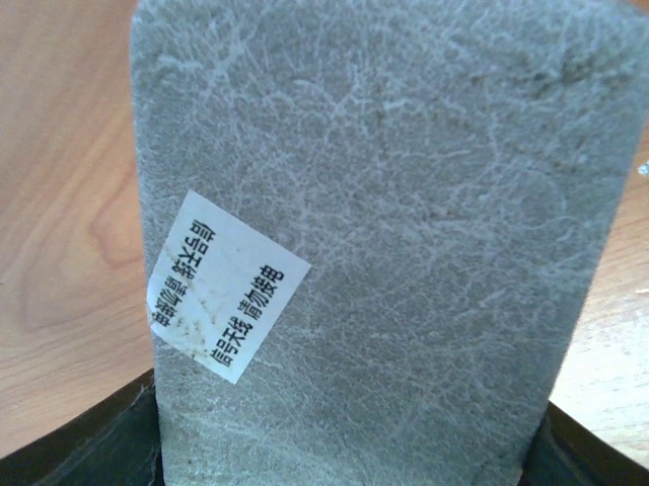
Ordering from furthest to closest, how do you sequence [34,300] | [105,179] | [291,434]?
1. [34,300]
2. [105,179]
3. [291,434]

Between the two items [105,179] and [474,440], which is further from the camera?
[105,179]

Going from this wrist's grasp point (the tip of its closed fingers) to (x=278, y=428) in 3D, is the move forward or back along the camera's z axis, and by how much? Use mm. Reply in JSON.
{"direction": "back", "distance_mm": 26}

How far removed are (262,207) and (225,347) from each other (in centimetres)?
2.5

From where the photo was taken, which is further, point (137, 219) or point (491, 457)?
point (137, 219)

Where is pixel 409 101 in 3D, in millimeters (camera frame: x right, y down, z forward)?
(11, -17, 50)

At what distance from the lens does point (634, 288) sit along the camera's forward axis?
101mm

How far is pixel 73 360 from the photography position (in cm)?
22.9

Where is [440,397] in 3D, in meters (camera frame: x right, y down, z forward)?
(0.019, 0.025, 0.063)

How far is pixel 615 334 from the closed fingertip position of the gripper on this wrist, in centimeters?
7.9

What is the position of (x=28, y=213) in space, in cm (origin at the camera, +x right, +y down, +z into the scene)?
(-14.5, -1.4, 19.2)

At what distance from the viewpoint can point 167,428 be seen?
6.7 centimetres

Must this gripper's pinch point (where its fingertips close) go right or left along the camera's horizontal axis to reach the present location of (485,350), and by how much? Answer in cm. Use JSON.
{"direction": "right", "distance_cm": 2.3}

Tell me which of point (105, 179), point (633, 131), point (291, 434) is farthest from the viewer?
point (105, 179)

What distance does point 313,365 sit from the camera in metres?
0.064

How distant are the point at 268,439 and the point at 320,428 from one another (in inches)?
0.40

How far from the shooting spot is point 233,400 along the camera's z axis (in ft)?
0.225

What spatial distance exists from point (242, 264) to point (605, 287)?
0.097m

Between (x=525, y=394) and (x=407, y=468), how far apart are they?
24 millimetres

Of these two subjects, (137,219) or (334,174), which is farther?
(137,219)

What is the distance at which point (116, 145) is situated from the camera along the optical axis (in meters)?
0.153

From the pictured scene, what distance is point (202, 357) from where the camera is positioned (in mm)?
67

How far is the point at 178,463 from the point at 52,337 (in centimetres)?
20.5

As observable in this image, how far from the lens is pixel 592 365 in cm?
11.2

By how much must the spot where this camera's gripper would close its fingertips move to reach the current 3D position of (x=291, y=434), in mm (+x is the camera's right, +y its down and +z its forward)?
(-7, 1, -26)

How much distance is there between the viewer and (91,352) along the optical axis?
218mm

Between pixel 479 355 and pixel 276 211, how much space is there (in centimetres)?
3.7
